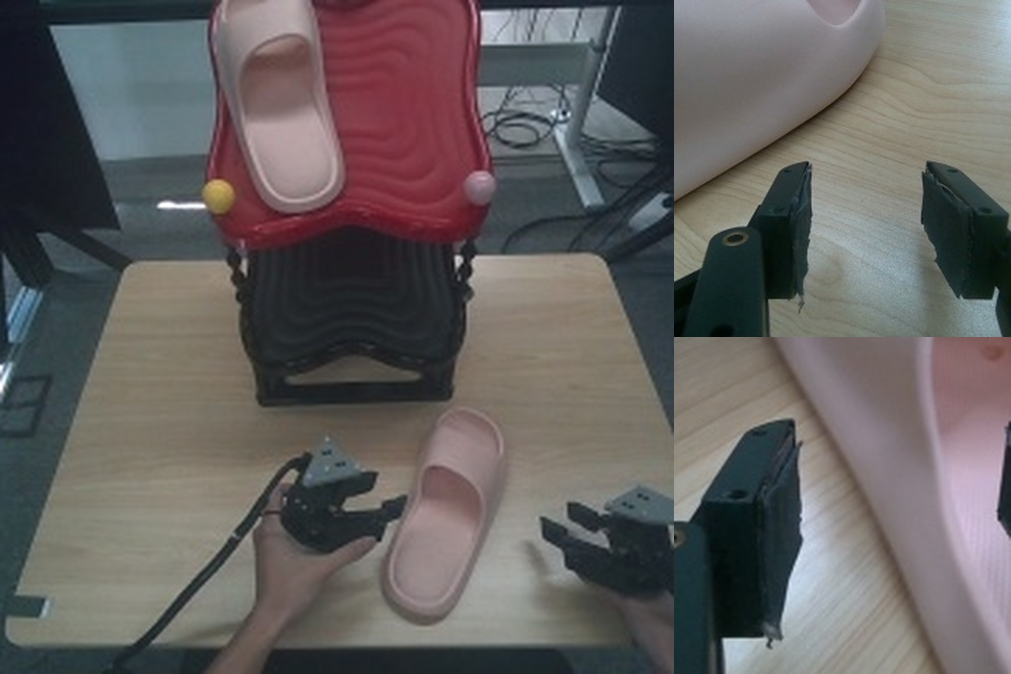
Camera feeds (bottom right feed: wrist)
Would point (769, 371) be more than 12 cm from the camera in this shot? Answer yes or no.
yes

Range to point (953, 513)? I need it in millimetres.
145 mm

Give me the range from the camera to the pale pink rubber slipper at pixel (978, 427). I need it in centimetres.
20.1 cm

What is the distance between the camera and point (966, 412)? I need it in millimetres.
201 mm

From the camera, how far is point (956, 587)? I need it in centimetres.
14.2 cm

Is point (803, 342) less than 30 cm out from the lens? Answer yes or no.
yes

